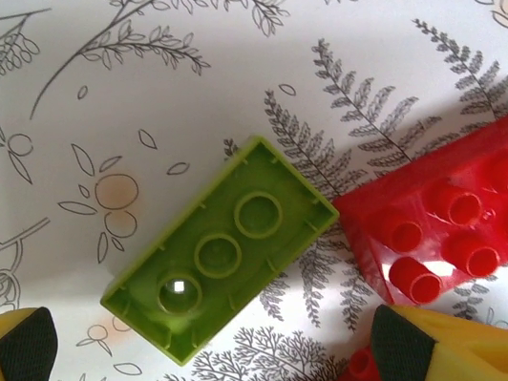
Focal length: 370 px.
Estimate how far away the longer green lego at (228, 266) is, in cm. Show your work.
True span: about 3.1 cm
Endpoints: (180, 218), (256, 294)
Apparent span = sqrt((256 - 180)^2 + (294 - 218)^2) = 107 px
Depth = focal length * true span / apparent span = 370 * 3.1 / 107 = 10.7 cm
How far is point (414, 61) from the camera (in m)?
0.107
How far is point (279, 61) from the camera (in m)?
0.105
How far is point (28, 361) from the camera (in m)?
0.082
